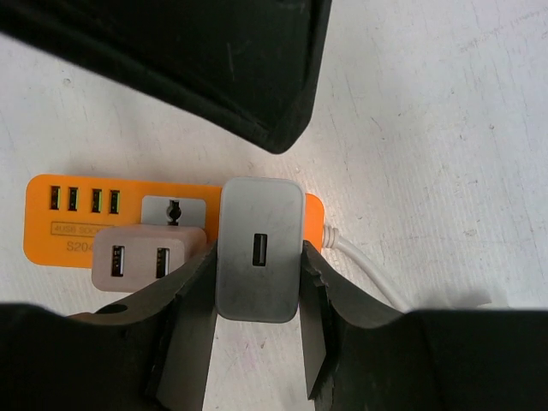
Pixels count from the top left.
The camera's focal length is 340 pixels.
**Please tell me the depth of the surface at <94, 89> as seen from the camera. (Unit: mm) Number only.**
205

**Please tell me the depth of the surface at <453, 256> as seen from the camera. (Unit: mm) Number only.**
216

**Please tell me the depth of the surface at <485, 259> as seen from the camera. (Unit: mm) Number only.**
217

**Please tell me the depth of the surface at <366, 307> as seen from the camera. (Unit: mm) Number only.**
76

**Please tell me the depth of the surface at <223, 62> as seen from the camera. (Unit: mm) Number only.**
53

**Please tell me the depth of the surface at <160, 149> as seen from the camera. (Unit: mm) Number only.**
207

